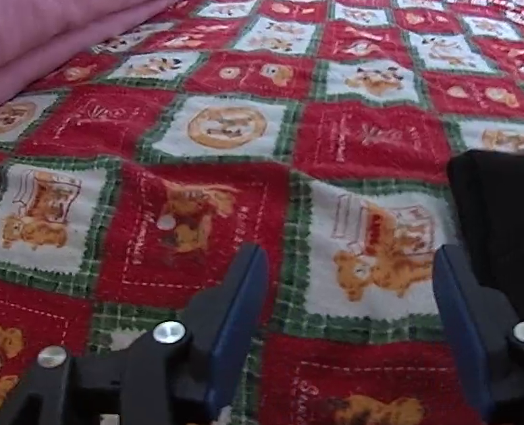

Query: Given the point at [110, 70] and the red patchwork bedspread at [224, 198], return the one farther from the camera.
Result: point at [110, 70]
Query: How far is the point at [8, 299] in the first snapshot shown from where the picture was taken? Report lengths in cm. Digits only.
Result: 17.6
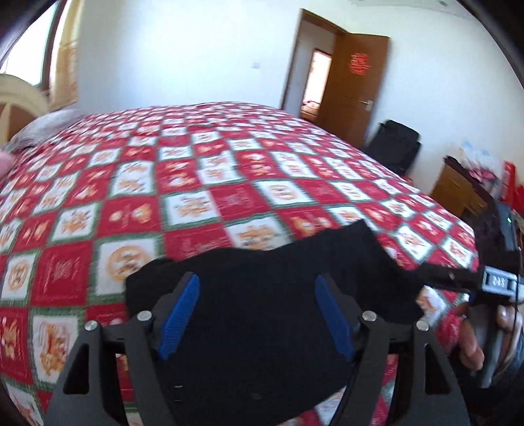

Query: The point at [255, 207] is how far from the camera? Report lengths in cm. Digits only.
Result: 31.5
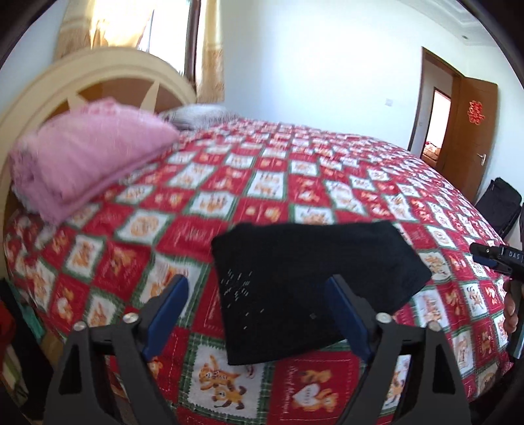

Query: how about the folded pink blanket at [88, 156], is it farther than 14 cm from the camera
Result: yes
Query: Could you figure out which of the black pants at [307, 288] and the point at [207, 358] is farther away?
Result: black pants at [307, 288]
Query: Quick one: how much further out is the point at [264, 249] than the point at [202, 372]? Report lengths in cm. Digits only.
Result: 8.1
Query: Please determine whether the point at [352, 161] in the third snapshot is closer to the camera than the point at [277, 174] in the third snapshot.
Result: no
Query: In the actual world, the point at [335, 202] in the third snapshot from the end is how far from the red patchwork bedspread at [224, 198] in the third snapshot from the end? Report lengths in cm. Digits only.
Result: 5.4
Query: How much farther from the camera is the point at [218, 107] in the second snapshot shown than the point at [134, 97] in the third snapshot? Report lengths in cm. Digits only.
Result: 30.8
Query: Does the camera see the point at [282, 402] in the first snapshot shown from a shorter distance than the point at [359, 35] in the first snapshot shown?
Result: yes
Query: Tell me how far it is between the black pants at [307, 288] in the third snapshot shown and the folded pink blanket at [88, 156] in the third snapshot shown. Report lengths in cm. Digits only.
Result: 49.6
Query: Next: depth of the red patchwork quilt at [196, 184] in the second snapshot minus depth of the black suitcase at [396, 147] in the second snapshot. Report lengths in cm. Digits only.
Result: -131.7
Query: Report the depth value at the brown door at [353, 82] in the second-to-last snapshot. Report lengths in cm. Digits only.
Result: 191.6
